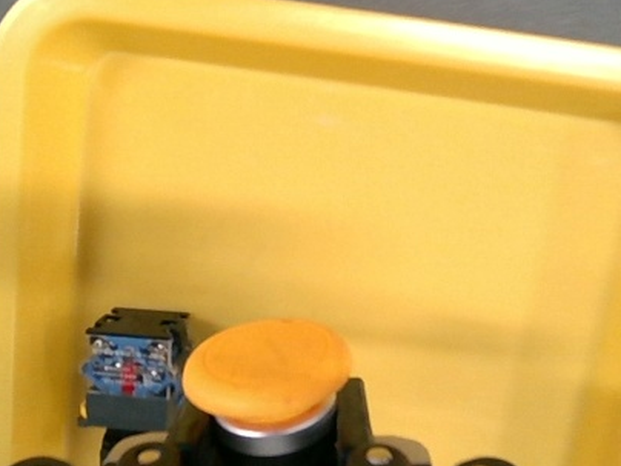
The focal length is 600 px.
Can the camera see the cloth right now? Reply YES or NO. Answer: NO
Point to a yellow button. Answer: x=265, y=379
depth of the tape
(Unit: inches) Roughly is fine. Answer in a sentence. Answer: I can't find the tape in this picture.
